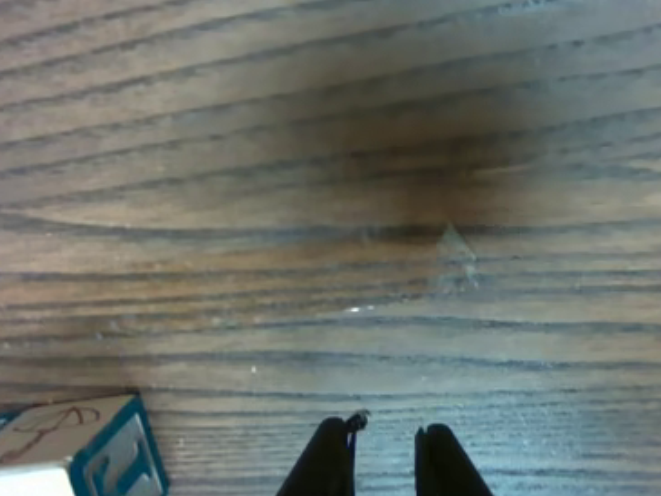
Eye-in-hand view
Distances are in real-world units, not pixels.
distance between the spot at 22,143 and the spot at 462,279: 105 mm
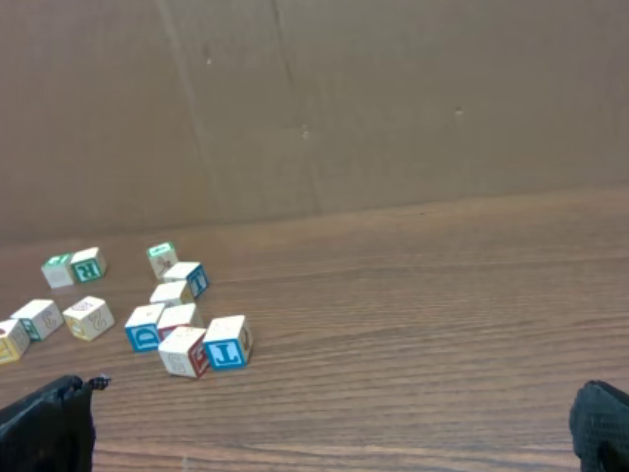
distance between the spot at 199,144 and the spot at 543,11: 447 mm
